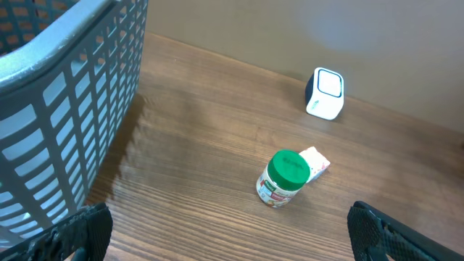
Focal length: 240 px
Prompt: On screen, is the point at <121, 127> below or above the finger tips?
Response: The point at <121, 127> appears above the finger tips in the image.

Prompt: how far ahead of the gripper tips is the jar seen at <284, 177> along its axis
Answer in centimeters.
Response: About 22.1 cm.

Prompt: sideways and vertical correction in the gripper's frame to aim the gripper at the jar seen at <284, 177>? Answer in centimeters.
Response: The gripper should go 8.0 cm right and 15.1 cm down.

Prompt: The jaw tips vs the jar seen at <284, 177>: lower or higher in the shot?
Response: The jaw tips are lower in the shot.

